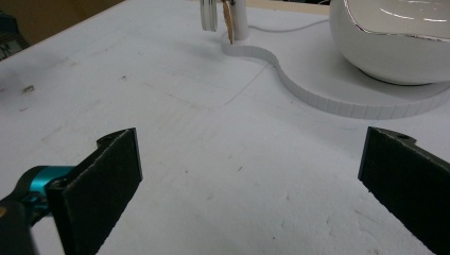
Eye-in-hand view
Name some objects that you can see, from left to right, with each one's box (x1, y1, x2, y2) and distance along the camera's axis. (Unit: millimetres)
white curved platform: [222, 20, 450, 119]; 245 mm
white ceramic bowl: [330, 0, 450, 85]; 153 mm

